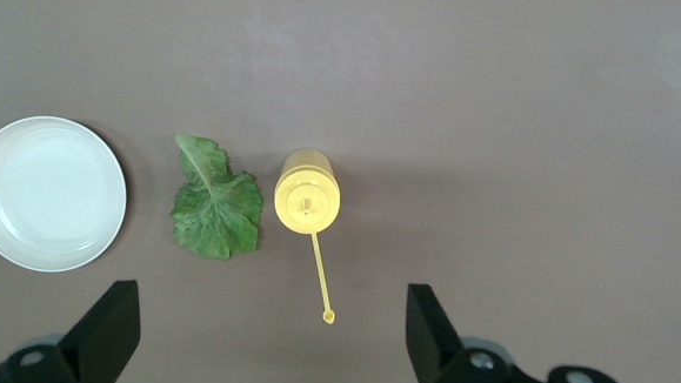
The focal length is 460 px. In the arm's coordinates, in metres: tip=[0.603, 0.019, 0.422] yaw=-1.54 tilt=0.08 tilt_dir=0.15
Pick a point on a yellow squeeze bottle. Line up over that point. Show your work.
Yellow squeeze bottle: pixel (307, 197)
Going straight down, the gripper lands at: (296, 184)
Error right in the picture ~ 0.011 m
Error up in the picture ~ -0.011 m
Picture right, in the arm's axes = (cos(yaw), sin(yaw)) = (cos(-1.54), sin(-1.54)) = (0.031, -1.000)
Picture up, in the arm's axes = (-sin(yaw), cos(yaw)) = (1.000, 0.031)
Move = error right * picture right + error up * picture up = 0.011 * (0.031, -1.000) + (-0.011) * (1.000, 0.031) = (-0.011, -0.011) m
Target = tip + move = (0.603, 0.019) + (-0.011, -0.011) = (0.592, 0.008) m
Length of the move = sqrt((-0.011)**2 + (-0.011)**2) = 0.016 m
Lined up to begin with (within 0.02 m)? 0.016 < 0.02, so yes
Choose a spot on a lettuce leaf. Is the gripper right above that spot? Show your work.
Lettuce leaf: pixel (217, 205)
Going straight down, the gripper lands at: (296, 184)
Error right in the picture ~ -0.104 m
Error up in the picture ~ -0.049 m
Picture right, in the arm's axes = (cos(yaw), sin(yaw)) = (cos(-1.54), sin(-1.54)) = (0.031, -1.000)
Picture up, in the arm's axes = (-sin(yaw), cos(yaw)) = (1.000, 0.031)
Move = error right * picture right + error up * picture up = -0.104 * (0.031, -1.000) + (-0.049) * (1.000, 0.031) = (-0.052, 0.102) m
Target = tip + move = (0.603, 0.019) + (-0.052, 0.102) = (0.551, 0.121) m
Length of the move = sqrt((-0.052)**2 + 0.102**2) = 0.114 m
Lined up (within 0.02 m)? 0.114 >= 0.02, so no
